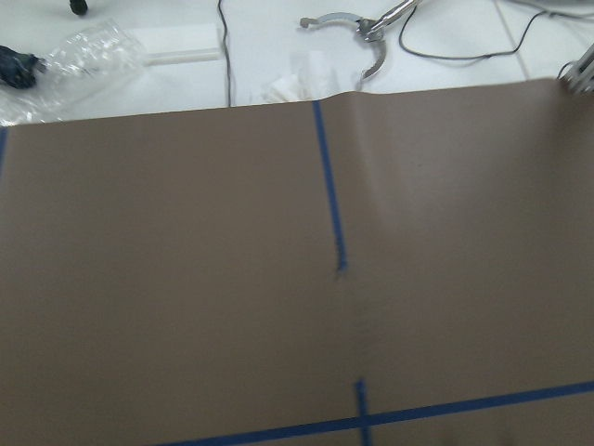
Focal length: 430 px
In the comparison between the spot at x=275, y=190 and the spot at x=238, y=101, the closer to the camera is the spot at x=275, y=190.
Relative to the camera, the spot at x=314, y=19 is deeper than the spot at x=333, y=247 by 0.280 m.
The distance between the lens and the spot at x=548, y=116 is 0.612 m.
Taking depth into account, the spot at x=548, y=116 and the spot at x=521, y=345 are 0.335 m apart.
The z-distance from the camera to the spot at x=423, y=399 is 0.449 m.
